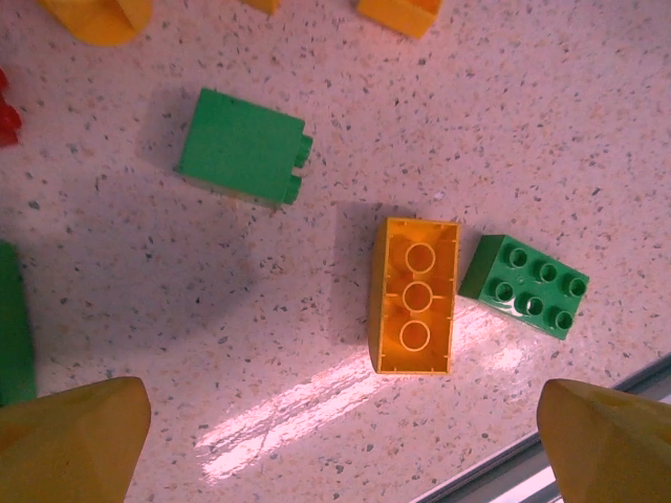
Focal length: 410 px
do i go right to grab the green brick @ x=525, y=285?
Yes
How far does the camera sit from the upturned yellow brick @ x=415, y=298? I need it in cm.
17.4
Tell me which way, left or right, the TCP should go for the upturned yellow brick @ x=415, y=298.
right
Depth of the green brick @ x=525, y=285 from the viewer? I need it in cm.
18.0
